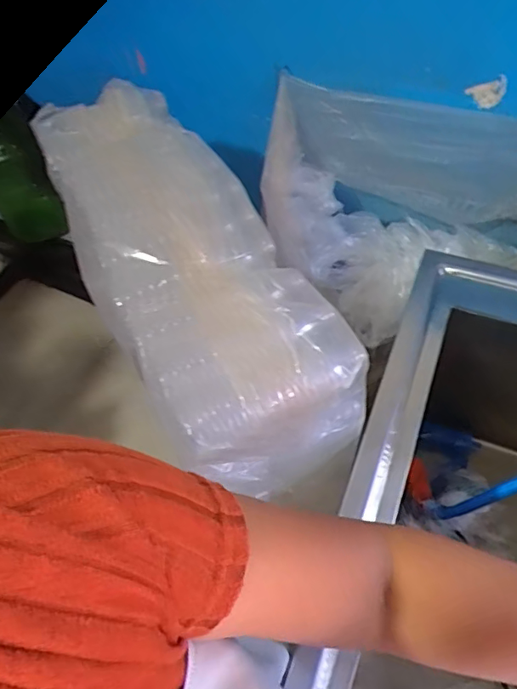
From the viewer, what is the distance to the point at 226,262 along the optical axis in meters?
0.591

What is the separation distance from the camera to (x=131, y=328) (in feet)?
1.877

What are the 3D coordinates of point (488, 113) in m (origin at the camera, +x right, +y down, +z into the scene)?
(0.356, -0.357, 0.795)

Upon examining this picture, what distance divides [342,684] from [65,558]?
103.1 centimetres

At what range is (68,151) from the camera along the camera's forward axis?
802mm

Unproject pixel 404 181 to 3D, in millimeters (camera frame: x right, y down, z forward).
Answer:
(265, -296, 934)

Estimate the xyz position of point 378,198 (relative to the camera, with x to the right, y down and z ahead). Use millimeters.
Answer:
(229, -277, 976)

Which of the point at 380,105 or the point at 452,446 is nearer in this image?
the point at 380,105

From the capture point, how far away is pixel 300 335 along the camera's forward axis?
1.764 ft

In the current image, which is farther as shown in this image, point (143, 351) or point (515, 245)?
point (515, 245)

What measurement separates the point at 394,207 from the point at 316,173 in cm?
16.2

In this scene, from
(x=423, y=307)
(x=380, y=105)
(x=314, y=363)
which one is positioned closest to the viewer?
(x=314, y=363)

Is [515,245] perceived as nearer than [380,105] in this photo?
No

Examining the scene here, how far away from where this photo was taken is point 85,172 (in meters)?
0.733

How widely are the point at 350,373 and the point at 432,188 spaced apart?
547 millimetres

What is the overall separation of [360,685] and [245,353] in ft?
1.875

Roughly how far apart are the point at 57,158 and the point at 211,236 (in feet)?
1.020

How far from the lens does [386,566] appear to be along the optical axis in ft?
1.052

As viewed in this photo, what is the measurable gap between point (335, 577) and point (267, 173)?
751 mm

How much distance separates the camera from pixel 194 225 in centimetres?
64.1

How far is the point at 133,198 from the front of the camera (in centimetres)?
69.3

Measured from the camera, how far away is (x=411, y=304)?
769mm

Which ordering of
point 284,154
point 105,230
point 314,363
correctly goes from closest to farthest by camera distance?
point 314,363 → point 105,230 → point 284,154
